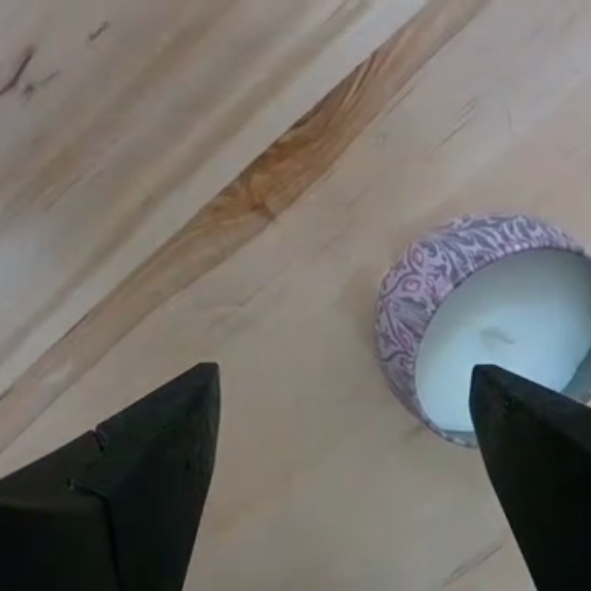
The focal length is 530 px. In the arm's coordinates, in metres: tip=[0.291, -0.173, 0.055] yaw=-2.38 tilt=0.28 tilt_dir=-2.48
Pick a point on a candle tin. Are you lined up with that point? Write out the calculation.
Candle tin: pixel (501, 347)
Going straight down, the gripper lands at: (282, 302)
Offset right in the picture: about 0.051 m
Offset up in the picture: about -0.006 m
Picture right, in the arm's axes = (cos(yaw), sin(yaw)) = (cos(-2.38), sin(-2.38)) = (-0.724, -0.690)
Picture up, in the arm's axes = (-sin(yaw), cos(yaw)) = (0.690, -0.724)
Move = offset right * picture right + offset up * picture up = 0.051 * (-0.724, -0.690) + (-0.006) * (0.690, -0.724) = (-0.041, -0.031) m
New position = tip + move = (0.291, -0.173) + (-0.041, -0.031) = (0.250, -0.204) m
Distance to move = sqrt((-0.041)^2 + (-0.031)^2) = 0.051 m
Lined up (within 0.02 m)? 0.051 >= 0.02, so no
